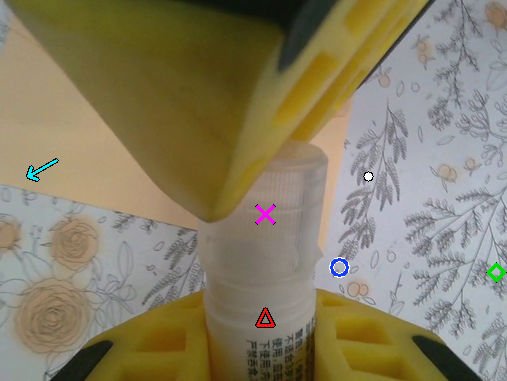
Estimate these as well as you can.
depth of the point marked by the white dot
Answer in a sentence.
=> Seen from the camera, the point marked by the white dot lies at a depth of 20.1 cm.
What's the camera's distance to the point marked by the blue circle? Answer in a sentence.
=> The estimated depth of the point marked by the blue circle from the camera is 19.1 cm.
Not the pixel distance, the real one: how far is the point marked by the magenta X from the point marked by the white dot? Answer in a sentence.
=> A string stretched from the point marked by the magenta X to the point marked by the white dot would measure 16.2 cm.
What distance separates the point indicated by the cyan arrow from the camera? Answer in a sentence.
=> The z-distance from the camera to the point indicated by the cyan arrow is 18.0 cm.
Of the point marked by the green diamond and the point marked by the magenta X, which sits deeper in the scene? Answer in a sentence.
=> When the point marked by the green diamond and the point marked by the magenta X are compared by camera distance, the farther is the point marked by the green diamond.
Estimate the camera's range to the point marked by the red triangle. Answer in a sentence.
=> The distance from the camera to the point marked by the red triangle comes out to 6.0 cm.
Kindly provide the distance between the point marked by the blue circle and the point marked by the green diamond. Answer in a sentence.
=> From the point marked by the blue circle to the point marked by the green diamond it is 10.7 cm.
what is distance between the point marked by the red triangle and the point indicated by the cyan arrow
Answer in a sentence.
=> The vector from the point marked by the red triangle to the point indicated by the cyan arrow has a length of 18.4 cm.
